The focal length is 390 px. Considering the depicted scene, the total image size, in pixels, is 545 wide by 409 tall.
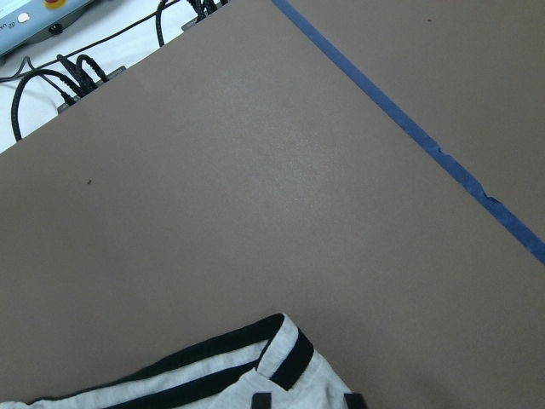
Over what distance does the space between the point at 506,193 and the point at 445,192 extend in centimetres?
3.6

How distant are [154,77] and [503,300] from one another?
308 mm

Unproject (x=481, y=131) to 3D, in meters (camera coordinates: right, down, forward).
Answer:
(0.143, -0.049, 0.270)

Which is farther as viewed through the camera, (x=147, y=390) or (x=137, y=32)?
(x=137, y=32)

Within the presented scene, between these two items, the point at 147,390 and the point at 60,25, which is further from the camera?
the point at 60,25

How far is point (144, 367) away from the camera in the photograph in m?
0.247

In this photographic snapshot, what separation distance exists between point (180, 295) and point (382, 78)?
216 mm

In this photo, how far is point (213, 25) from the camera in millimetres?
350

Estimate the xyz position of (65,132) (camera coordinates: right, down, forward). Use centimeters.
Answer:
(-17.5, -6.0, 33.2)

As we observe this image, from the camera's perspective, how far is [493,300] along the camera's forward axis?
0.751ft

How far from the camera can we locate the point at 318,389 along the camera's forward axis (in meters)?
0.203

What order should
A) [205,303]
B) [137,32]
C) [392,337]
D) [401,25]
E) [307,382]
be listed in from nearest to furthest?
[307,382] < [392,337] < [205,303] < [401,25] < [137,32]

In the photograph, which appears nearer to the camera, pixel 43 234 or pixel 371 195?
pixel 371 195

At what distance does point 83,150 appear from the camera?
322mm

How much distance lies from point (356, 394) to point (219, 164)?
0.179m

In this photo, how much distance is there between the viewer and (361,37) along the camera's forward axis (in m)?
0.318

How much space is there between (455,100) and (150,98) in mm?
239

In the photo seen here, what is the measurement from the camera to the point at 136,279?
10.66 inches

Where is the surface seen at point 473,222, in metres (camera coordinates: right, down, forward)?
(0.125, 0.012, 0.248)

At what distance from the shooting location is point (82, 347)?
0.258m

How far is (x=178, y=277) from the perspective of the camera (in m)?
0.266

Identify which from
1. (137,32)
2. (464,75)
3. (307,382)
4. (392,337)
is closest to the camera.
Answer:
(307,382)

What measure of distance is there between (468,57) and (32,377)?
1.242ft
